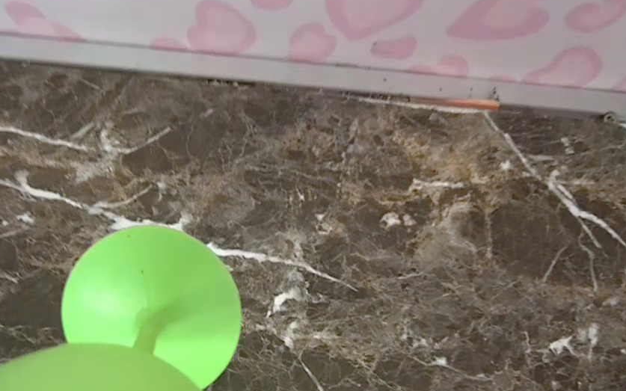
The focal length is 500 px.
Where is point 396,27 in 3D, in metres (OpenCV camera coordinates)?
(0.063, -0.121, 0.440)

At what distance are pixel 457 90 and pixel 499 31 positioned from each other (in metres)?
0.052

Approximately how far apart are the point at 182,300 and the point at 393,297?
0.766 ft

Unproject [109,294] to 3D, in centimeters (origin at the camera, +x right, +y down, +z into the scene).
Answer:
(-8.2, 3.7, 19.1)

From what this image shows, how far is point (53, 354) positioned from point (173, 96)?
1.191 ft

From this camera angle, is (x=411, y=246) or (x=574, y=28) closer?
(x=411, y=246)

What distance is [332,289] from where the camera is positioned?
0.388 meters

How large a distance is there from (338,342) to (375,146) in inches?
6.16

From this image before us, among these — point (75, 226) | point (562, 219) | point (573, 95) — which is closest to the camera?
point (75, 226)

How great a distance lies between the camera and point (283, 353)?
366mm

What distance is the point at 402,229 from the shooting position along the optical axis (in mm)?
415

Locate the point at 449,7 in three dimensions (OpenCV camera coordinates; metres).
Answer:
(0.100, -0.129, 0.423)

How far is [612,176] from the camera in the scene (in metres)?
0.459

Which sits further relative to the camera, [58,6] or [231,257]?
[58,6]

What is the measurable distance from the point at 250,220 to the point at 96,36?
0.205 metres

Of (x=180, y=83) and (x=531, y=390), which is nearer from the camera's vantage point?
(x=531, y=390)

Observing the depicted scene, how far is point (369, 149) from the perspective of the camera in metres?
0.435

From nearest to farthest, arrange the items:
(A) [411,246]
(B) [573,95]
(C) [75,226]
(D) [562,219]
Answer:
(C) [75,226]
(A) [411,246]
(D) [562,219]
(B) [573,95]

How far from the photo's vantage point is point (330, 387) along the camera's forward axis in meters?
0.362

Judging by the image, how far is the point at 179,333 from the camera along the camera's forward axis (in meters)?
0.192

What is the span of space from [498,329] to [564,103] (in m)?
0.212

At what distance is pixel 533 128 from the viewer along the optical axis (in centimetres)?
46.4

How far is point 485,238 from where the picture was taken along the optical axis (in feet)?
1.386
